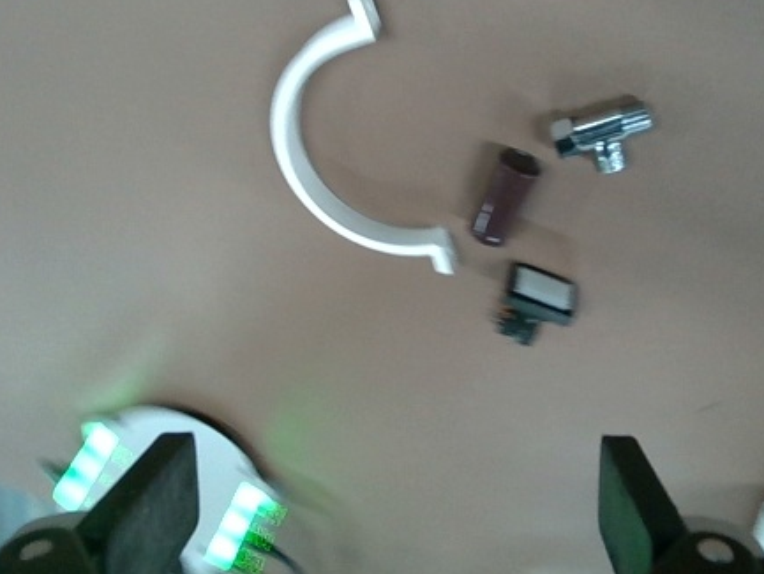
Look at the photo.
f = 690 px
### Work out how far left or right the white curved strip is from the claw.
4.1 cm to the left

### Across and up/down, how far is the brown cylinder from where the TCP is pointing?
5.7 cm to the right, 6.5 cm up

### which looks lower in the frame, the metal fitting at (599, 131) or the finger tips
the finger tips

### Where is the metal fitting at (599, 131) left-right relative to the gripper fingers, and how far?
10.5 cm to the right

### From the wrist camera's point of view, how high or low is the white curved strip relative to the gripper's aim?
14.9 cm up

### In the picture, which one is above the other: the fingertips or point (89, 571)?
the fingertips

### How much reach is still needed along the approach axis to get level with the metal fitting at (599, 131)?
approx. 26.0 cm

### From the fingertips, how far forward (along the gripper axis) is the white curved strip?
approx. 25.6 cm

